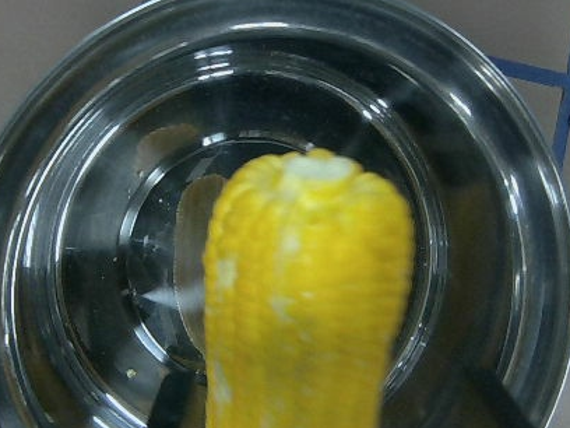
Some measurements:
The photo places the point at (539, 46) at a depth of 401 mm.
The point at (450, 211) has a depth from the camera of 309 mm.
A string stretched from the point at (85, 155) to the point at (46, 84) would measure 47 mm.
